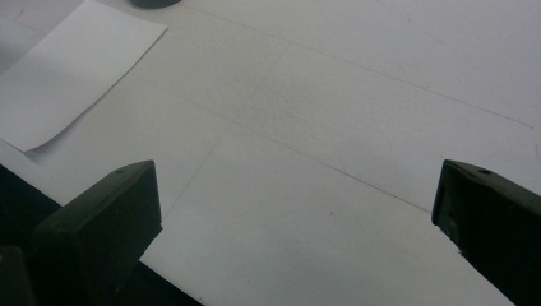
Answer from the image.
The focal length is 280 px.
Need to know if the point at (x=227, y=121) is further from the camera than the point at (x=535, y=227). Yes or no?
Yes.
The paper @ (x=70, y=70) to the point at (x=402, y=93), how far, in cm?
27.3 cm.
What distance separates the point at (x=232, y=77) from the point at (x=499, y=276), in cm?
20.0 cm.
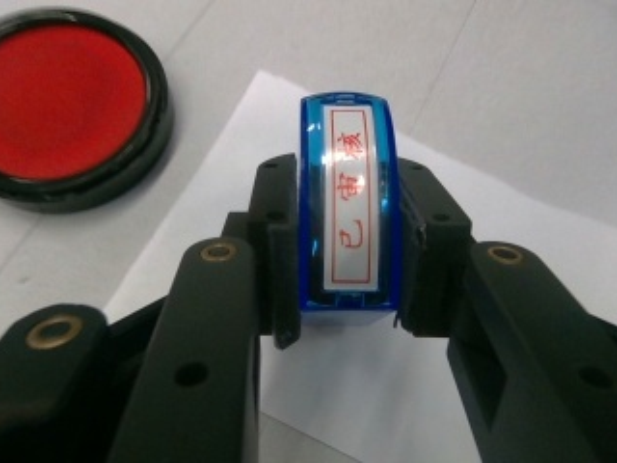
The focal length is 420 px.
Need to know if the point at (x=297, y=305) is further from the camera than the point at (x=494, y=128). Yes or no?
No.
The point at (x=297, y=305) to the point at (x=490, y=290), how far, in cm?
3.8 cm.
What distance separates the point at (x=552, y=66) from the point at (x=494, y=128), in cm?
4.2 cm.
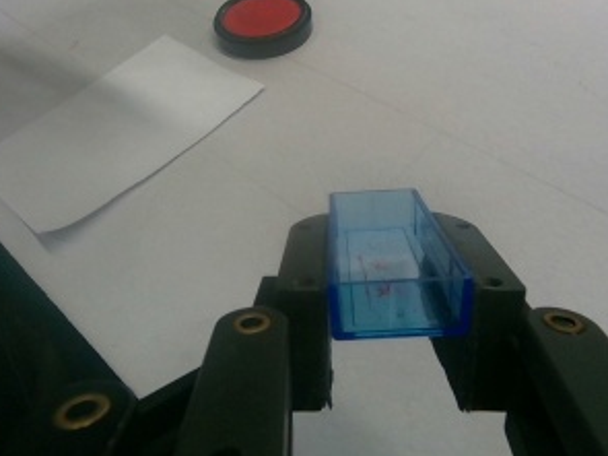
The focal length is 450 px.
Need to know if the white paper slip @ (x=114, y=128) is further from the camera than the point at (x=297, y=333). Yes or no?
Yes.
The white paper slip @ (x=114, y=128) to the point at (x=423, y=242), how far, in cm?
23.9 cm.
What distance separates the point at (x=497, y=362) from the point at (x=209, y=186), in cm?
19.5 cm.
